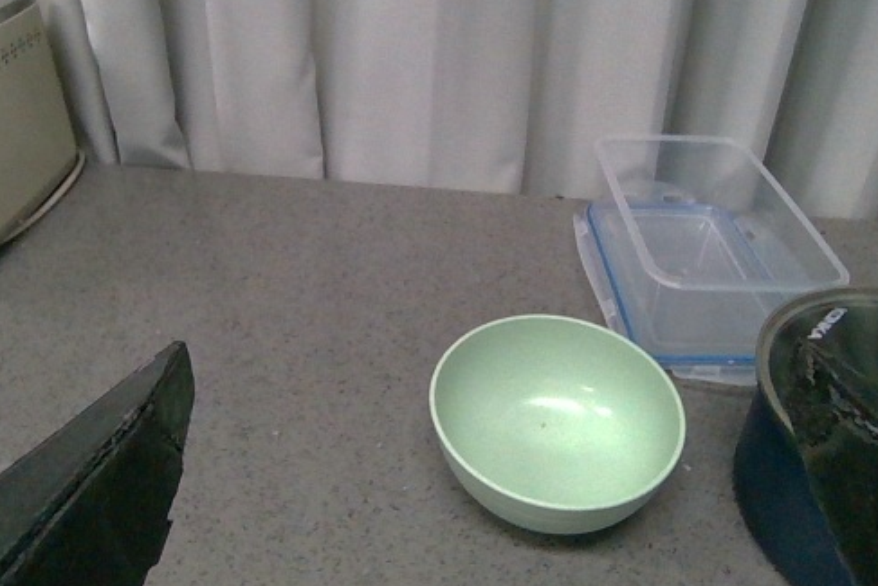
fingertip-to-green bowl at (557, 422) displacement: right 77 millimetres, down 264 millimetres, forward 231 millimetres
